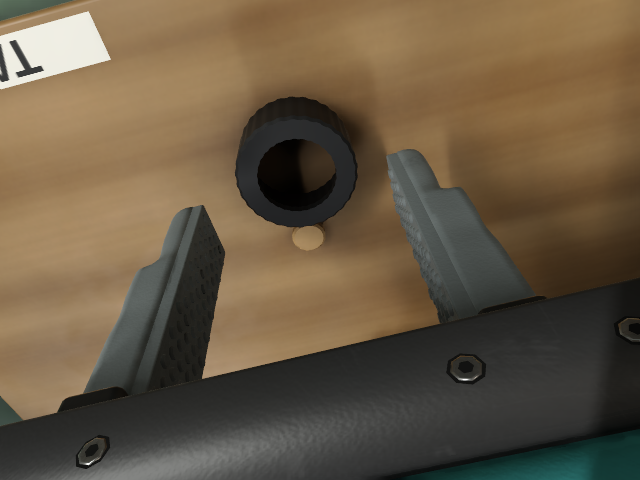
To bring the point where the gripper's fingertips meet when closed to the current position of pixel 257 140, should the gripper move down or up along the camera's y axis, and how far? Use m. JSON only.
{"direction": "up", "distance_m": 0.024}

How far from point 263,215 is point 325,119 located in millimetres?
43

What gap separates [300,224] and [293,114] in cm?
4.3

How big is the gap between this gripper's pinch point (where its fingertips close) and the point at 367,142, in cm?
5.4

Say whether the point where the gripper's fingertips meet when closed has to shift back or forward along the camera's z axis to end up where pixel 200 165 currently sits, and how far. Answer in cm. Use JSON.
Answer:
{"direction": "forward", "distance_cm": 3.9}

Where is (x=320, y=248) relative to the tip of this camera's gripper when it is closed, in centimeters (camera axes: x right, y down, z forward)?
(0.6, 1.5, 6.5)

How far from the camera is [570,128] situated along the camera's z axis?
19.3cm

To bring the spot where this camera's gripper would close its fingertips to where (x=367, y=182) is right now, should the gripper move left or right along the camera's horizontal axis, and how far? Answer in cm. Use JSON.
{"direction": "right", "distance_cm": 2.6}

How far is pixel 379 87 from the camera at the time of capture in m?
0.179

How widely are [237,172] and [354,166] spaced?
0.139 ft

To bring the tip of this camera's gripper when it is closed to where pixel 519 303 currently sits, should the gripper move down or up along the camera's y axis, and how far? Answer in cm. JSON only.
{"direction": "down", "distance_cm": 2.2}

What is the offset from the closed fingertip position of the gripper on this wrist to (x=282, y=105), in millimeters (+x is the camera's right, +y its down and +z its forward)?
(-8, -38, 19)

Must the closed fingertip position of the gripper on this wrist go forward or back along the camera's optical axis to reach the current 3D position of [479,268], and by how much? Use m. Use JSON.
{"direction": "back", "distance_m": 0.062}

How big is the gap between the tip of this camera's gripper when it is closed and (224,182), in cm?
5.7

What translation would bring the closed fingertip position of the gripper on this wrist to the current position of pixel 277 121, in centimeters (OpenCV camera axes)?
(-0.9, -2.9, 0.8)

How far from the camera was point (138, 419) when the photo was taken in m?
0.066

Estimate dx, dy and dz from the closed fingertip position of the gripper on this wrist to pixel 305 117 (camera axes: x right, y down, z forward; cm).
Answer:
(0.1, -3.1, 0.8)

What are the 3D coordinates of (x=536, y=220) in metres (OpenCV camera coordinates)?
(0.100, -0.009, 0.217)

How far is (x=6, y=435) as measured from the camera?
2.74 inches

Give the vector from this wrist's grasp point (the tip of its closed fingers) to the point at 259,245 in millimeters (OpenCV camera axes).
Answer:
(-22, 14, 62)
